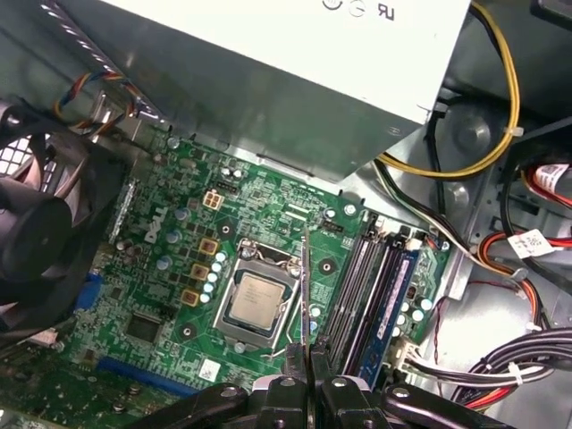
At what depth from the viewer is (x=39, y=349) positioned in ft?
0.728

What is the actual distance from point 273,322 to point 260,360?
29 mm

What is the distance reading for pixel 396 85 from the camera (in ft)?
0.357

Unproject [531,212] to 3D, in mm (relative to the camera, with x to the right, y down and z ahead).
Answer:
(183, -5, 260)

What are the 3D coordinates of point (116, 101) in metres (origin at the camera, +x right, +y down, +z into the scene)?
(-0.100, -0.070, 0.209)

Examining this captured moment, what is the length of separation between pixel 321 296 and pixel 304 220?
54 millimetres

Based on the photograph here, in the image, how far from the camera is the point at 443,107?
10.20 inches

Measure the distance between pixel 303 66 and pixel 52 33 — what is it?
4.50 inches

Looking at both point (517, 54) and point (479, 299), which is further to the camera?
point (479, 299)

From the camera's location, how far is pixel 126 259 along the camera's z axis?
0.232 m

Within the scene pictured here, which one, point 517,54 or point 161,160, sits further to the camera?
point 161,160

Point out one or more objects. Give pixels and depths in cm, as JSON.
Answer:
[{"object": "blue-edged installed stick", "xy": [395, 299], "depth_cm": 22.6}, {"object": "green printed motherboard", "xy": [171, 269], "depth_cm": 24.4}, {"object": "round black fan", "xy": [36, 242], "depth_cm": 14.1}]

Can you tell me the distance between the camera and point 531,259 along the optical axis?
18.7 cm

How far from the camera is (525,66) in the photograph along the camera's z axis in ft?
0.679

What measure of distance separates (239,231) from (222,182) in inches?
1.41

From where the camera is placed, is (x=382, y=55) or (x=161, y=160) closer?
(x=382, y=55)

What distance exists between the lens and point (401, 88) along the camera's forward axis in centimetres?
10.9

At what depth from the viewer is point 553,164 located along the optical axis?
7.80 inches
